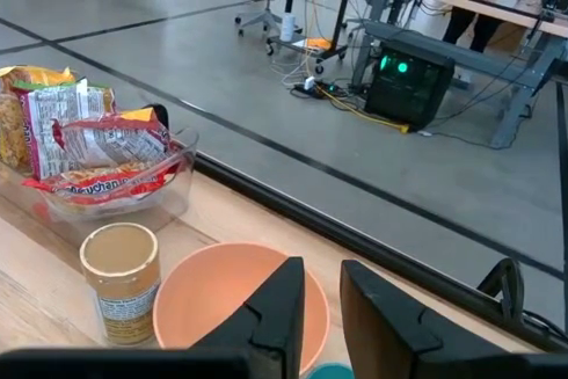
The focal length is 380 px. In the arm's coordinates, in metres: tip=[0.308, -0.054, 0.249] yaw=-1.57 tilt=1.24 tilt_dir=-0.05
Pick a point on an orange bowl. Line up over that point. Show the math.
Orange bowl: pixel (217, 277)
Spot straight below the gripper: below the picture
Offset right in the picture ≈ -0.053 m
Offset up in the picture ≈ 0.177 m
Picture right, in the arm's axes = (cos(yaw), sin(yaw)) = (cos(-1.57), sin(-1.57)) = (0.001, -1.000)
Picture up, in the arm's axes = (-sin(yaw), cos(yaw)) = (1.000, 0.001)
Move = offset right × picture right + offset up × picture up = -0.053 × (0.001, -1.000) + 0.177 × (1.000, 0.001) = (0.177, 0.053) m
New position = tip + move = (0.308, -0.054) + (0.177, 0.053) = (0.485, -0.001) m
Distance to move = √(0.177² + 0.053²) = 0.185 m
Already lined up (within 0.02 m)? 0.185 ≥ 0.02, so no
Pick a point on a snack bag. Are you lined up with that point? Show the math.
Snack bag: pixel (115, 139)
Spot straight below the gripper: below the picture
Offset right in the picture ≈ -0.178 m
Offset up in the picture ≈ 0.283 m
Picture right, in the arm's axes = (cos(yaw), sin(yaw)) = (cos(-1.57), sin(-1.57)) = (0.001, -1.000)
Picture up, in the arm's axes = (-sin(yaw), cos(yaw)) = (1.000, 0.001)
Move = offset right × picture right + offset up × picture up = -0.178 × (0.001, -1.000) + 0.283 × (1.000, 0.001) = (0.283, 0.178) m
New position = tip + move = (0.308, -0.054) + (0.283, 0.178) = (0.591, 0.124) m
Distance to move = √(0.283² + 0.178²) = 0.334 m
Lined up (within 0.02 m)? 0.334 ≥ 0.02, so no
